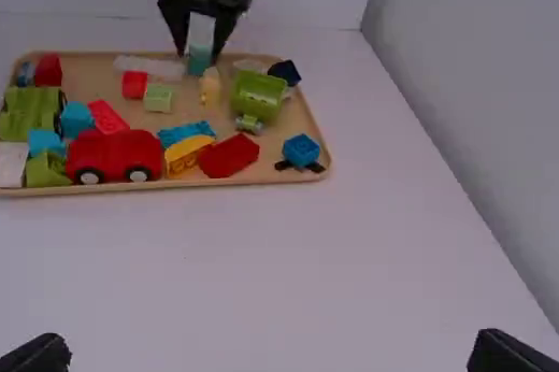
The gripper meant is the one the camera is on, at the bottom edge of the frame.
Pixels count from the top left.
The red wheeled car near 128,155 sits 37.9 centimetres from the gripper's fingertips.
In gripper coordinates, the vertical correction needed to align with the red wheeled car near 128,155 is 7.5 centimetres down.
